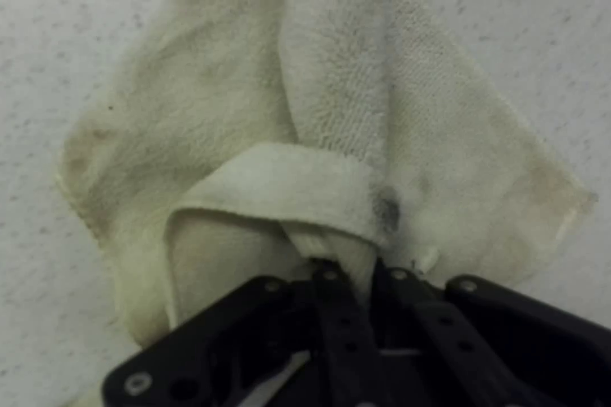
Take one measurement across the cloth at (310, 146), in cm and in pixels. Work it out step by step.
Actual span ≈ 17.9 cm
Edges: (62, 188), (515, 112)
Apparent span = √((515 - 62)² + (188 - 112)²) = 459 px
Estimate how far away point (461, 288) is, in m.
0.118
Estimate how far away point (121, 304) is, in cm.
16.2
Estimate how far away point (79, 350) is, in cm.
17.0
